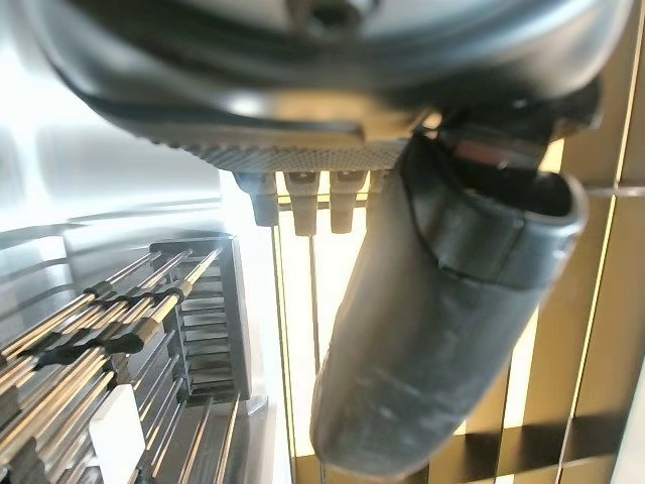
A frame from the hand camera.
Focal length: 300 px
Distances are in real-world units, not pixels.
Quick check: how far is pixel x=445, y=362 from pixel x=382, y=409? A rough figure will do. Say it as you would aloud.
Eighteen millimetres.
Quick check: how far is pixel x=370, y=279 from pixel x=447, y=151? A rough figure will do. Say it as you would aloud.
Twenty-seven millimetres.
Quick check: how far is pixel x=334, y=409 from pixel x=250, y=16? A rough figure will do. Say it as you would aloud.
Seventy-seven millimetres.
How far does the camera sit from pixel x=370, y=279? A rough figure will do. Say it as you would aloud.
Sixty-one millimetres.
How far away does pixel x=447, y=151 sit from the point where this was shot? A rough figure will do. Say it as you would aloud.
Fifty-four millimetres.
As seen in the photo, which lies farther from the camera: pixel x=334, y=409 or pixel x=230, y=84?
Pixel x=334, y=409.
Hey, which is nearer the camera, pixel x=382, y=409 or pixel x=250, y=16?
Pixel x=250, y=16.
